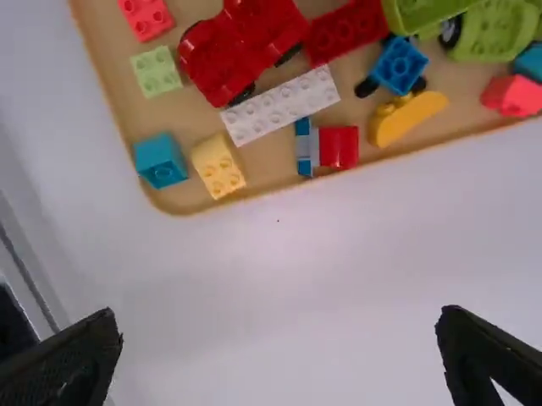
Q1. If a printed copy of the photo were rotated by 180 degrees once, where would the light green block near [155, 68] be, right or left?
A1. Right

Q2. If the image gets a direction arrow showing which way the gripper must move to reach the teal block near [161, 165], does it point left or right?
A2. Left

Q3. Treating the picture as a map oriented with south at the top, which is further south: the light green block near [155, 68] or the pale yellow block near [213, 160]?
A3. The light green block

